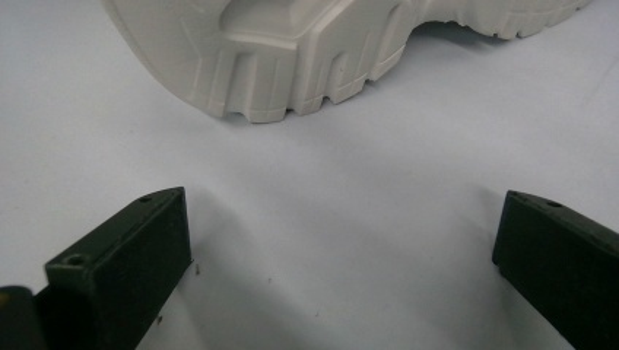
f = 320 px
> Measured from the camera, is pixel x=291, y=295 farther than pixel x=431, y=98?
no
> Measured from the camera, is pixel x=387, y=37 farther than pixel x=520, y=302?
yes
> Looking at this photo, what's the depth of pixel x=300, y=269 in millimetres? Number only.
97
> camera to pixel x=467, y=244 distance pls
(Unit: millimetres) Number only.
100
